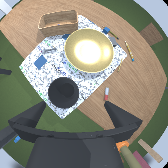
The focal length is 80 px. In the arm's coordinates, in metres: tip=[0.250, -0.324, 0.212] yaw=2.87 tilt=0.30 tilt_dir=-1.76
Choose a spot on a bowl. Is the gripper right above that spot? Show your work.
Bowl: at (89, 50)
Spot straight below the gripper: (76, 92)
Error right in the image ≈ 0.055 m
Error up in the image ≈ 0.165 m
Image right, in the arm's axes = (cos(yaw), sin(yaw)) = (cos(2.87), sin(2.87)) = (-0.963, 0.268)
Image up, in the arm's axes = (-sin(yaw), cos(yaw)) = (-0.268, -0.963)
Move = error right * image right + error up * image up = 0.055 * (-0.963, 0.268) + 0.165 * (-0.268, -0.963) = (-0.097, -0.144) m
New position = tip + move = (0.250, -0.324) + (-0.097, -0.144) = (0.153, -0.468) m
Length of the move = sqrt((-0.097)^2 + (-0.144)^2) = 0.174 m
Lined up (within 0.02 m)? 0.174 >= 0.02, so no
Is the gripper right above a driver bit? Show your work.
Driver bit: at (120, 64)
Spot straight below the gripper: (76, 92)
Error right in the image ≈ 0.195 m
Error up in the image ≈ 0.110 m
Image right, in the arm's axes = (cos(yaw), sin(yaw)) = (cos(2.87), sin(2.87)) = (-0.963, 0.268)
Image up, in the arm's axes = (-sin(yaw), cos(yaw)) = (-0.268, -0.963)
Move = error right * image right + error up * image up = 0.195 * (-0.963, 0.268) + 0.110 * (-0.268, -0.963) = (-0.217, -0.054) m
New position = tip + move = (0.250, -0.324) + (-0.217, -0.054) = (0.033, -0.378) m
Length of the move = sqrt((-0.217)^2 + (-0.054)^2) = 0.224 m
Lined up (within 0.02 m)? 0.224 >= 0.02, so no
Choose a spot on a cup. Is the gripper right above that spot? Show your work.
Cup: at (63, 92)
Spot straight below the gripper: (76, 92)
Error right in the image ≈ -0.050 m
Error up in the image ≈ -0.009 m
Image right, in the arm's axes = (cos(yaw), sin(yaw)) = (cos(2.87), sin(2.87)) = (-0.963, 0.268)
Image up, in the arm's axes = (-sin(yaw), cos(yaw)) = (-0.268, -0.963)
Move = error right * image right + error up * image up = -0.050 * (-0.963, 0.268) + (-0.009) * (-0.268, -0.963) = (0.051, -0.005) m
New position = tip + move = (0.250, -0.324) + (0.051, -0.005) = (0.301, -0.329) m
Length of the move = sqrt(0.051^2 + (-0.005)^2) = 0.051 m
Lined up (within 0.02 m)? 0.051 >= 0.02, so no
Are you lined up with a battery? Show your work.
Battery: at (106, 93)
Spot straight below the gripper: (76, 92)
Error right in the image ≈ 0.121 m
Error up in the image ≈ -0.012 m
Image right, in the arm's axes = (cos(yaw), sin(yaw)) = (cos(2.87), sin(2.87)) = (-0.963, 0.268)
Image up, in the arm's axes = (-sin(yaw), cos(yaw)) = (-0.268, -0.963)
Move = error right * image right + error up * image up = 0.121 * (-0.963, 0.268) + (-0.012) * (-0.268, -0.963) = (-0.113, 0.044) m
New position = tip + move = (0.250, -0.324) + (-0.113, 0.044) = (0.137, -0.280) m
Length of the move = sqrt((-0.113)^2 + 0.044^2) = 0.121 m
Lined up (within 0.02 m)? 0.121 >= 0.02, so no
